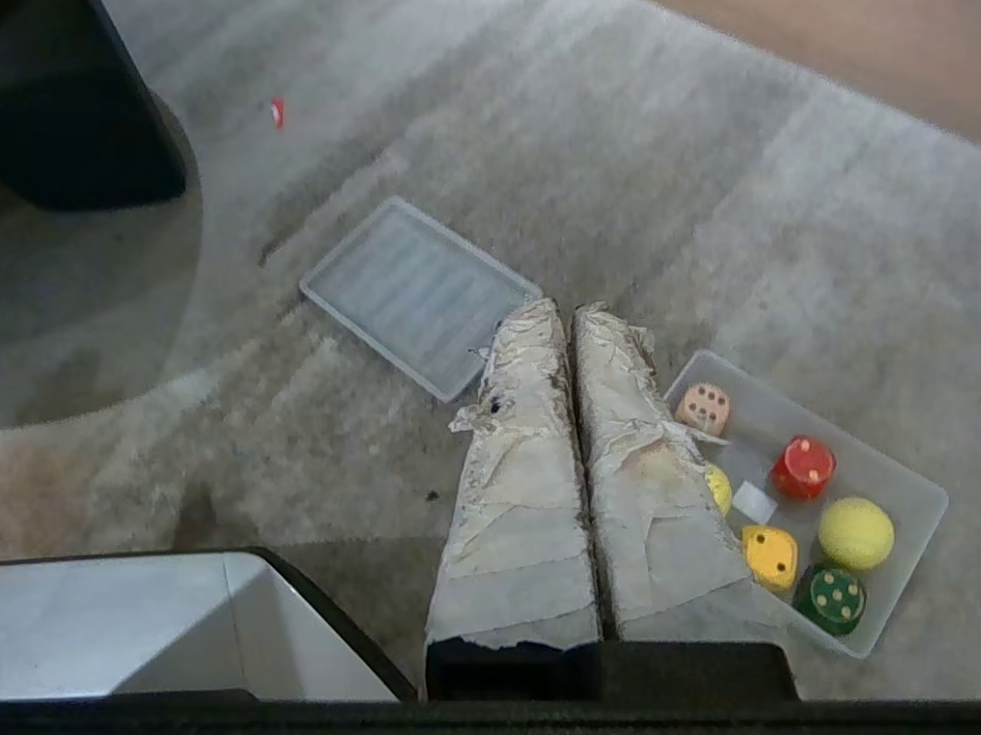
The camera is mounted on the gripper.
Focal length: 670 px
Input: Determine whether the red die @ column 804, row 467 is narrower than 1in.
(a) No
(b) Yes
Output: (a) No
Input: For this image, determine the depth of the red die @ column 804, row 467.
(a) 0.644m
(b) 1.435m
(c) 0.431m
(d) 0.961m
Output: (a) 0.644m
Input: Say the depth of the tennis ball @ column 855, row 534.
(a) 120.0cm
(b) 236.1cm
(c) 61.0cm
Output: (c) 61.0cm
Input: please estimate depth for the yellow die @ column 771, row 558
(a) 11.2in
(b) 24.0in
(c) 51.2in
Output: (b) 24.0in
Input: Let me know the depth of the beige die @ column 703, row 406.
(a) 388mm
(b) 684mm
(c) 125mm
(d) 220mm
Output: (b) 684mm
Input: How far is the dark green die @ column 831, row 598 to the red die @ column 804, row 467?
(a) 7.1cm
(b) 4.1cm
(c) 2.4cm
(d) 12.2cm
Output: (d) 12.2cm
